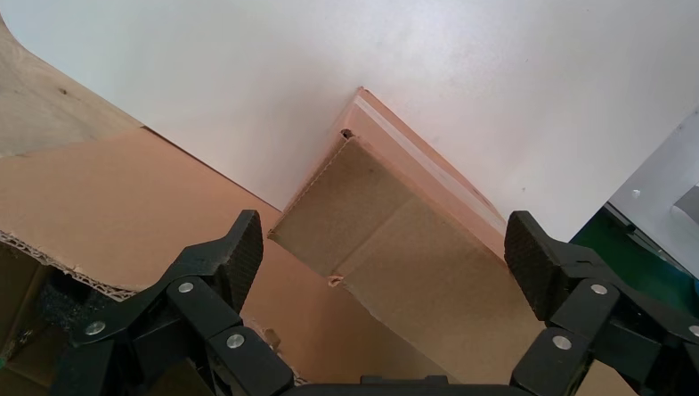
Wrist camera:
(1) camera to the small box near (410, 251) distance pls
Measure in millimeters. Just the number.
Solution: 167
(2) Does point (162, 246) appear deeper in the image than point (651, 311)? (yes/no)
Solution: yes
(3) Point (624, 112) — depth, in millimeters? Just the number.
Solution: 378
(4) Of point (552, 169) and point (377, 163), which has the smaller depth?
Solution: point (377, 163)
